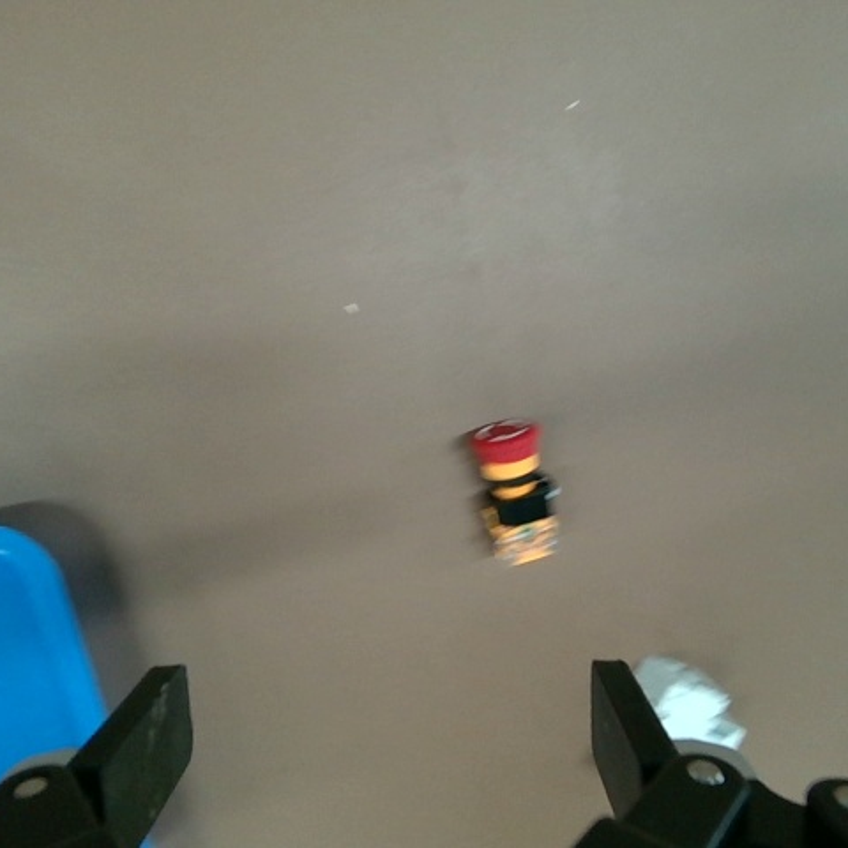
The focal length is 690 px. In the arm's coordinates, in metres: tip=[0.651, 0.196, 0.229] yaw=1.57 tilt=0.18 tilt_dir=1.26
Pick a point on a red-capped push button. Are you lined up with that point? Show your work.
Red-capped push button: at (513, 488)
Spot straight below the gripper: (343, 464)
Error right in the image ≈ 0.093 m
Error up in the image ≈ -0.013 m
Image right, in the arm's axes = (cos(yaw), sin(yaw)) = (cos(1.57), sin(1.57)) = (0.001, 1.000)
Image up, in the arm's axes = (-sin(yaw), cos(yaw)) = (-1.000, 0.001)
Move = error right · image right + error up · image up = 0.093 · (0.001, 1.000) + (-0.013) · (-1.000, 0.001) = (0.013, 0.093) m
New position = tip + move = (0.651, 0.196) + (0.013, 0.093) = (0.664, 0.289) m
Length of the move = √(0.013² + 0.093²) = 0.094 m
Lined up (within 0.02 m)? 0.094 ≥ 0.02, so no
